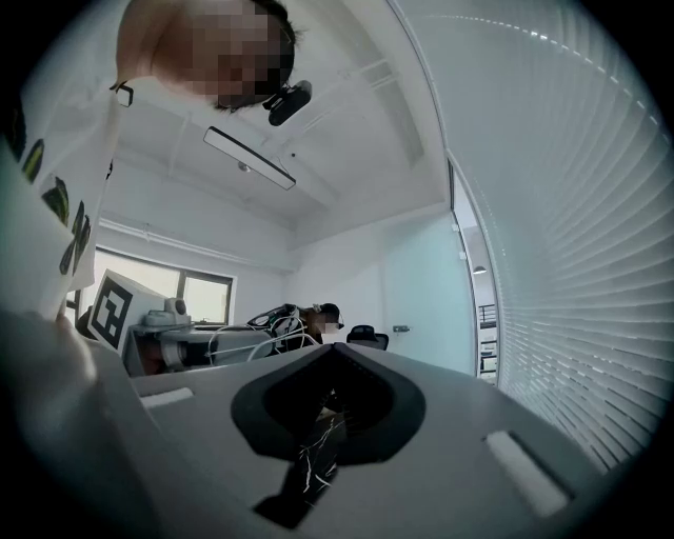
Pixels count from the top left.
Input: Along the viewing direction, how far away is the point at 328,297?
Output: Roughly 258.1 cm.
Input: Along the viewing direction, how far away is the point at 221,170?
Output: Roughly 215.6 cm.
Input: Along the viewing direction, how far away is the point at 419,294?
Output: Roughly 174.7 cm.
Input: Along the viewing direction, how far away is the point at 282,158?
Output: Roughly 217.2 cm.
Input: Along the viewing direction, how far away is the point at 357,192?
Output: Roughly 277.6 cm.
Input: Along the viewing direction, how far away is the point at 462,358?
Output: Roughly 128.8 cm.
